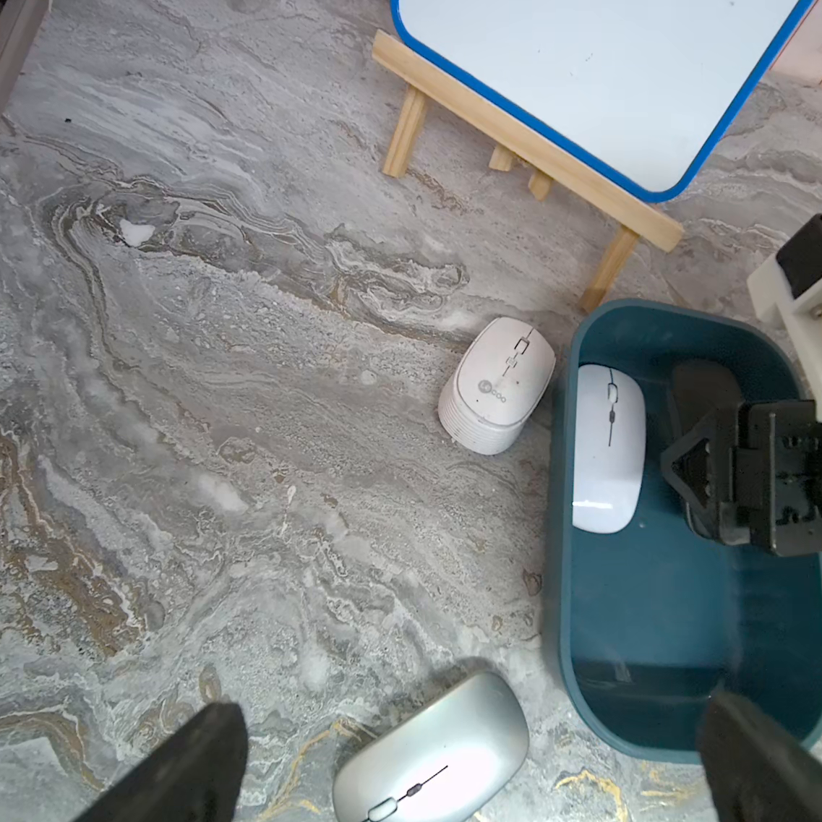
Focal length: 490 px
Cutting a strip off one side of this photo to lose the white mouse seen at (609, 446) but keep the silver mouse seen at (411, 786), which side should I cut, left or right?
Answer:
right
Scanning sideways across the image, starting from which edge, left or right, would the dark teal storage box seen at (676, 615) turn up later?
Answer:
left
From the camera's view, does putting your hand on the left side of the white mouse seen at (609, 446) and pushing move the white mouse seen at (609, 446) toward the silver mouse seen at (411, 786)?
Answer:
no
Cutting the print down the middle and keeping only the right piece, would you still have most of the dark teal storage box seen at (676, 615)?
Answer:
yes
